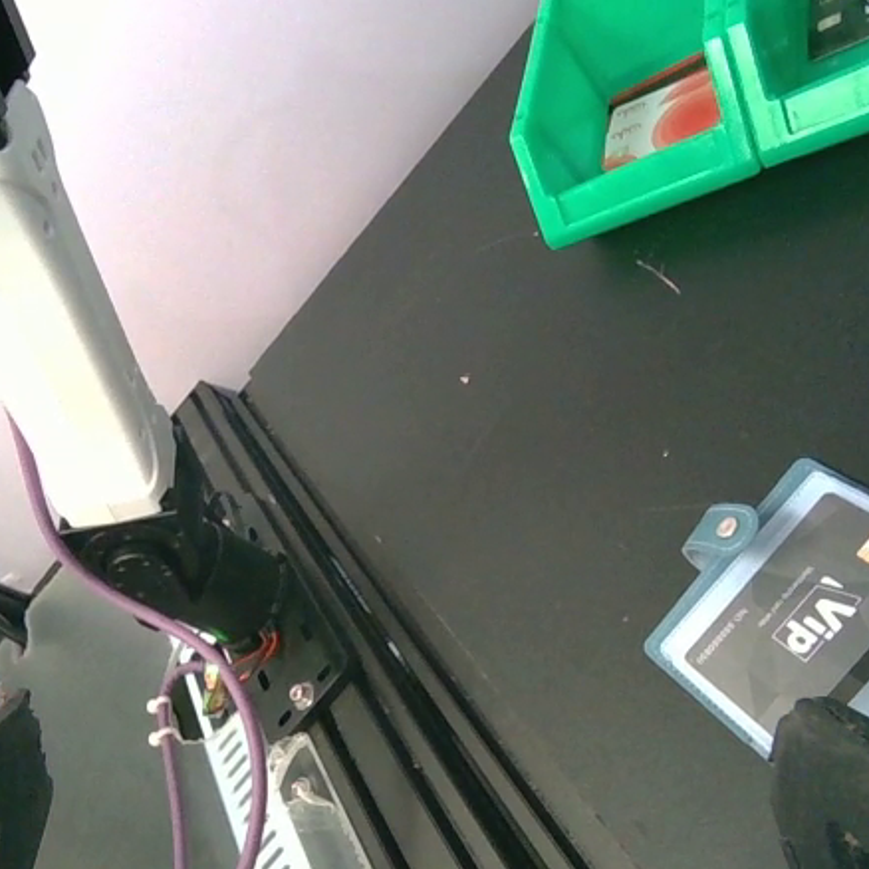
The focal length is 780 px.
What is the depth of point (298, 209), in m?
0.714
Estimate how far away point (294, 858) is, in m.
0.393
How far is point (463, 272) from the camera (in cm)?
55.0
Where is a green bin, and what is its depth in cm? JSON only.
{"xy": [600, 42], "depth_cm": 50.3}
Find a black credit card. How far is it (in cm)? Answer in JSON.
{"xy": [842, 592], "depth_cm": 27.5}
